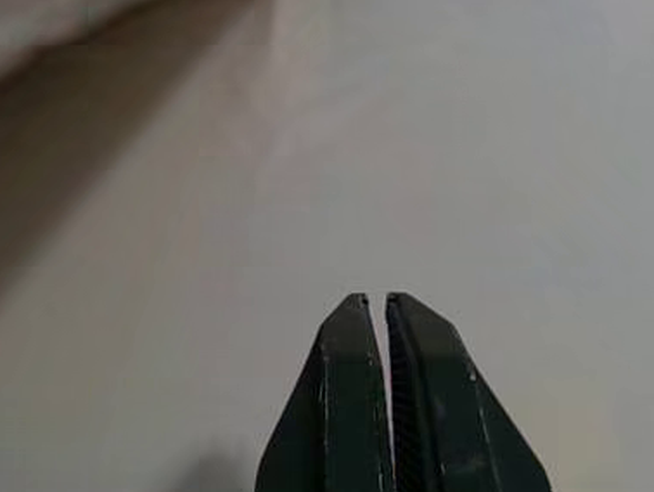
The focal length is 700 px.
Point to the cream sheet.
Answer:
[587,135]

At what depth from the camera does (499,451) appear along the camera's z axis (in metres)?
0.075

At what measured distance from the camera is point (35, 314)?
8.69 inches

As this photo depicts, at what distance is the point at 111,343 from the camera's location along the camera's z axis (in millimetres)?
213

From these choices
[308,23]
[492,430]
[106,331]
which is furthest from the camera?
[308,23]

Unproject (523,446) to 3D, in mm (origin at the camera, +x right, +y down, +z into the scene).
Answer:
(21, 22, 76)

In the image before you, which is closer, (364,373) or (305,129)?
(364,373)

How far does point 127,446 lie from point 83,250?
0.076 m

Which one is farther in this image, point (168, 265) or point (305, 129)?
point (305, 129)

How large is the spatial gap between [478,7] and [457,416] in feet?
0.991

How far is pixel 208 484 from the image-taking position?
0.185 meters

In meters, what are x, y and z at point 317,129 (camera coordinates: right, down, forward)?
(-0.004, -0.047, 0.279)

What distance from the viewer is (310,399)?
8.2 centimetres

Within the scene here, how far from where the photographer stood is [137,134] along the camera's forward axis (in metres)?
0.278

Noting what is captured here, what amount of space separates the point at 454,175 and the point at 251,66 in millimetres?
109

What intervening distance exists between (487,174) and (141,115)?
5.57 inches

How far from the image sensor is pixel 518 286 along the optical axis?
220mm

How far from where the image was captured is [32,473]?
7.52 inches
